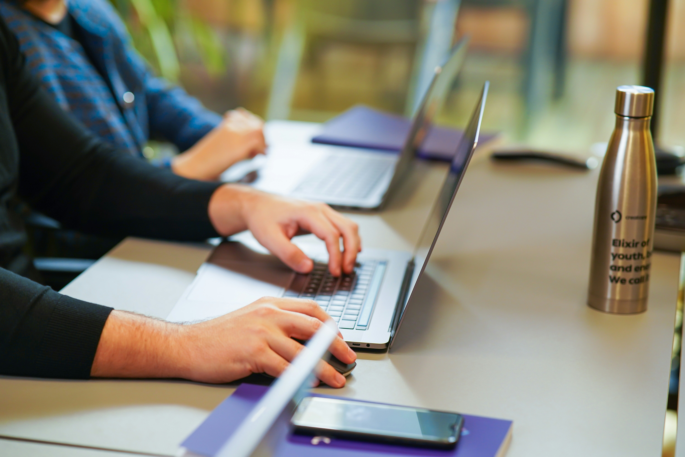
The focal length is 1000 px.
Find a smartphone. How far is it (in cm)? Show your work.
Pixel: (377, 423)
Endpoints: (294, 413), (460, 431)
Span in the image = √((460 - 294)² + (431 - 413)²) = 167 px
True span ≈ 14.2 cm
Depth = focal length · true span / span in the image = 1000 · 14.2 / 167 = 85.0 cm
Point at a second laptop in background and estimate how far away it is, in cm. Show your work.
Pixel: (357, 164)
Endpoints: (266, 190), (461, 65)
Span in the image = √((461 - 266)² + (190 - 65)²) = 232 px
True span ≈ 34.4 cm
Depth = focal length · true span / span in the image = 1000 · 34.4 / 232 = 148.3 cm
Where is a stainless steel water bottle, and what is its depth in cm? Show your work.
Pixel: (625, 209)
Endpoints: (616, 312), (635, 85)
Span in the image = √((635 - 616)² + (312 - 85)²) = 228 px
True span ≈ 23.0 cm
Depth = focal length · true span / span in the image = 1000 · 23.0 / 228 = 100.9 cm
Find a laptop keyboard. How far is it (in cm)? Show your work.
Pixel: (342, 292)
Endpoints: (285, 289), (377, 293)
Span in the image = √((377 - 285)² + (293 - 289)²) = 92 px
True span ≈ 9.9 cm
Depth = focal length · true span / span in the image = 1000 · 9.9 / 92 = 107.6 cm
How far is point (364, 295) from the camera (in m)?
1.074
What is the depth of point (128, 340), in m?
0.932
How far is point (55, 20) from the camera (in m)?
1.567
